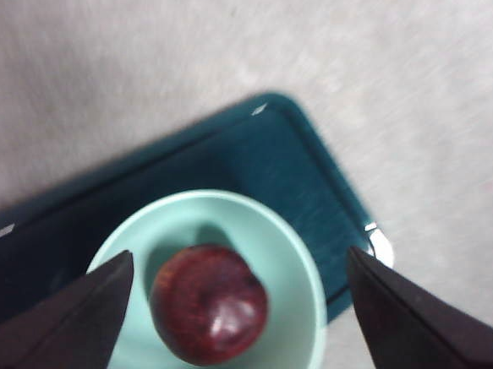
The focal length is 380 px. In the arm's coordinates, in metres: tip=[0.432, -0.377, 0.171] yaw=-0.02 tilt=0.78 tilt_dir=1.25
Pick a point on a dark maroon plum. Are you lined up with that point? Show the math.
Dark maroon plum: pixel (208, 304)
Where the gripper would land if lowered straight down: (199, 281)
Gap right in the picture ≈ 0.005 m
Gap up in the picture ≈ -0.011 m
Picture right, in the arm's axes = (cos(yaw), sin(yaw)) = (cos(-0.02), sin(-0.02)) = (1.000, -0.020)
Picture up, in the arm's axes = (-sin(yaw), cos(yaw)) = (0.020, 1.000)
Move = gap right · picture right + gap up · picture up = 0.005 · (1.000, -0.020) + (-0.011) · (0.020, 1.000) = (0.005, -0.011) m
Target = tip + move = (0.432, -0.377) + (0.005, -0.011) = (0.437, -0.388) m
Length of the move = √(0.005² + (-0.011)²) = 0.012 m
Lined up (within 0.02 m)? 0.012 < 0.02, so yes
